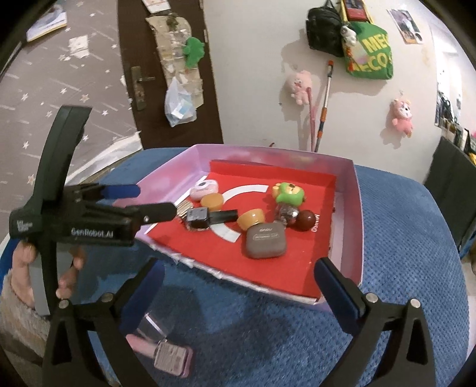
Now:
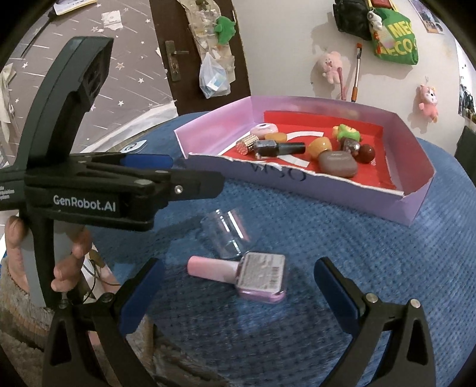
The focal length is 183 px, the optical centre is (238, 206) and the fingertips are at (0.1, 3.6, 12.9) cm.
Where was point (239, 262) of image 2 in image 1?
[156, 346]
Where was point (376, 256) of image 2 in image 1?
[280, 349]
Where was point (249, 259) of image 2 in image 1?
[161, 346]
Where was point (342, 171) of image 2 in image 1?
[267, 252]
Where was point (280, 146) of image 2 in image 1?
[211, 217]
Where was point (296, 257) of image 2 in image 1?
[203, 344]
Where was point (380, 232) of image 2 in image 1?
[292, 325]
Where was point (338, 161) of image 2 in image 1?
[265, 240]
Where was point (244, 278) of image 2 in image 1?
[158, 360]
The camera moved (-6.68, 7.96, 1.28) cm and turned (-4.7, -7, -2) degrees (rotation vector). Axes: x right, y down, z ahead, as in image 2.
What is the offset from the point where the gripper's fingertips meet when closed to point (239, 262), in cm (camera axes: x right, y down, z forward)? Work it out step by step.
In image 1: (156, 346)
Lens distortion: too large to triangulate
Estimated depth ≈ 12.7 cm
Right of the camera = (x − centre x) × depth / focal length = (239 − 238) × 12.7 / 183 = 0.1 cm
Down from the camera = (y − centre y) × depth / focal length = (262 − 206) × 12.7 / 183 = 3.9 cm
From the fingertips = (right, down, depth) − fingertips = (0.1, 3.9, 12.7) − (0.1, 3.6, 12.9) = (0.0, 0.3, -0.2) cm
Is that point where the fingertips would close? yes
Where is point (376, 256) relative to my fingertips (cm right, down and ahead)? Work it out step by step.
In image 1: (280, 349)
Lens distortion: too large to triangulate
Estimated depth ≈ 11.8 cm
Right of the camera ≈ 11.7 cm
Down from the camera ≈ 4.2 cm
From the fingertips = (right, down, depth) − fingertips = (11.7, 4.2, 11.8) − (0.1, 3.6, 12.9) = (11.6, 0.6, -1.1) cm
Is that point where the fingertips would close? no
